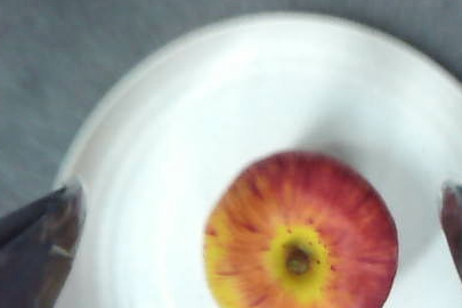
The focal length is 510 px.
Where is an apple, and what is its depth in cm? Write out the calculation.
Location: (301, 234)
Edge pixels: (207, 226), (396, 269)
Size in the image = √((396 - 207)² + (269 - 226)²) = 194 px
Real size ≈ 6.5 cm
Distance = focal length × real size / size in the image = 510 × 6.5 / 194 = 17.1 cm
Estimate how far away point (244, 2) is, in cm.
25.9
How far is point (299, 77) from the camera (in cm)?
23.8
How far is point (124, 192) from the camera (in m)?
0.24
